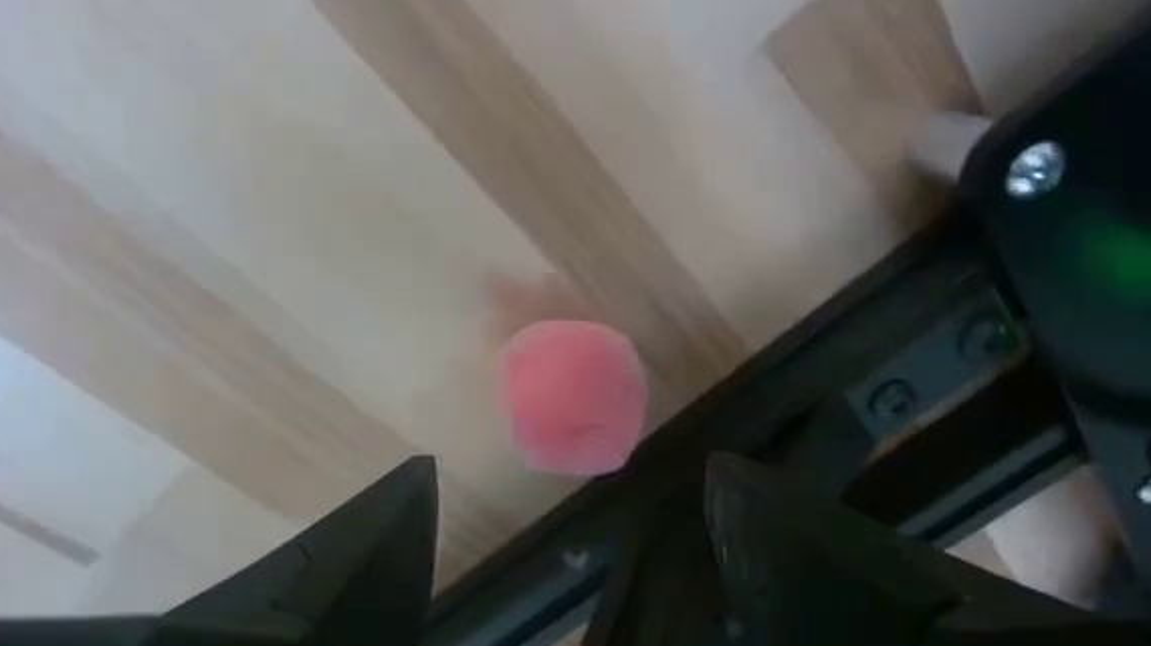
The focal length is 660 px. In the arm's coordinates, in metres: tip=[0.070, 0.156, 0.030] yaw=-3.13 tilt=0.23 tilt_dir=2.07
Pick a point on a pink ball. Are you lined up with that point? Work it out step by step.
Pink ball: at (572, 396)
Where the gripper would land: (552, 399)
Offset right in the image ~ 0.004 m
Offset up in the image ~ 0.000 m
Image right, in the arm's axes = (cos(yaw), sin(yaw)) = (cos(-3.13), sin(-3.13)) = (-1.000, -0.012)
Image up, in the arm's axes = (-sin(yaw), cos(yaw)) = (0.012, -1.000)
Move = offset right * image right + offset up * image up = 0.004 * (-1.000, -0.012) + 0.000 * (0.012, -1.000) = (-0.004, 0.000) m
Goal = tip + move = (0.070, 0.156) + (-0.004, 0.000) = (0.066, 0.156) m
Distance to move = sqrt((-0.004)**2 + 0.000**2) = 0.004 m
Lined up (within 0.02 m)? 0.004 < 0.02, so yes
